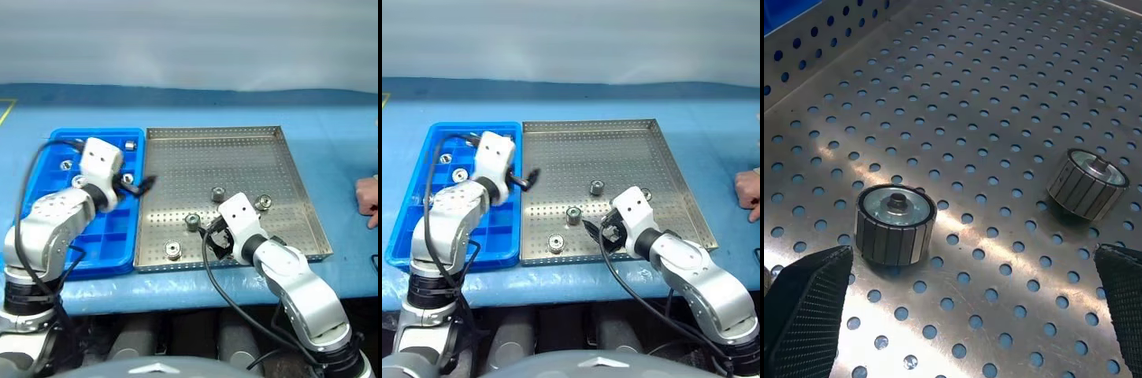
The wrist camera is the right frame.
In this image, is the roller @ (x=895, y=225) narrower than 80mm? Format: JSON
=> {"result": true}
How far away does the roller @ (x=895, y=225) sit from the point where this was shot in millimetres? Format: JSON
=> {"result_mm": 161}
